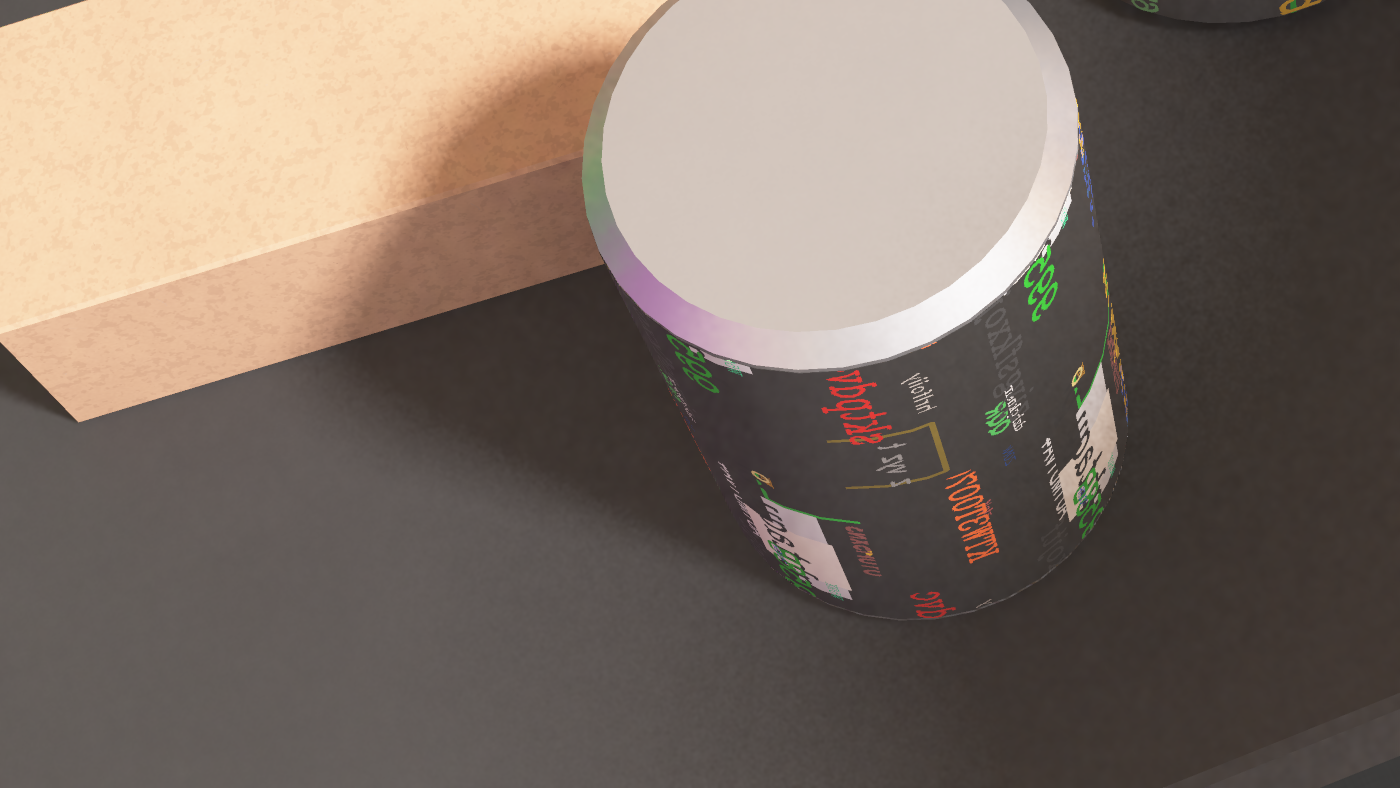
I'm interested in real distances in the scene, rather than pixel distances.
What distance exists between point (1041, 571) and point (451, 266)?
0.410 ft

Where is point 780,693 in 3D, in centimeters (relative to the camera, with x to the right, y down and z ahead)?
(1.4, 5.2, 49.5)

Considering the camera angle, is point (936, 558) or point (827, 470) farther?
point (936, 558)

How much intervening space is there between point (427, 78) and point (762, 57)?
0.372 feet

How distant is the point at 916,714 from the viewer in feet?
1.60

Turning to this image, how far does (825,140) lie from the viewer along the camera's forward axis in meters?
0.41

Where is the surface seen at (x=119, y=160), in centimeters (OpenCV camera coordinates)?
(-10.7, -4.3, 52.3)

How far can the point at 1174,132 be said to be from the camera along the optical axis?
0.53m

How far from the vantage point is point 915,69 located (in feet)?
1.36

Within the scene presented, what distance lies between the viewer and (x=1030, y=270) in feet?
1.32

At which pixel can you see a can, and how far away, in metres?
(869, 285), 0.400 metres

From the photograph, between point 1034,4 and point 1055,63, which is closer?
point 1055,63

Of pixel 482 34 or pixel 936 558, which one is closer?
pixel 936 558

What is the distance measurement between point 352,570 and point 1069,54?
0.546 ft

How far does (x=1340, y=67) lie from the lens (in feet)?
1.72

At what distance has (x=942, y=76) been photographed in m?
0.41

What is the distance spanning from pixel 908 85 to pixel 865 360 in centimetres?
4.3

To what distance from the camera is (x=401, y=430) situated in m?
0.53
